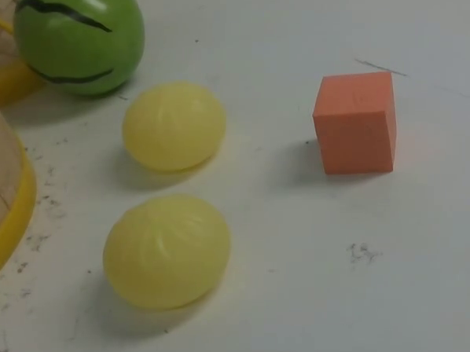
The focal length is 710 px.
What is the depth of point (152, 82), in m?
0.458
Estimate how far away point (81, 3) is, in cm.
40.7
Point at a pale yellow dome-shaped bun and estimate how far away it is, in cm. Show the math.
Position in the image: (168, 239)
Edge pixels: (109, 281), (225, 223)
Size in the image = √((225 − 109)² + (281 − 223)²) = 130 px
True size ≈ 5.4 cm
Depth = focal length × true size / size in the image = 710 × 5.4 / 130 = 29.5 cm
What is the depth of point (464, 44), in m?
0.420
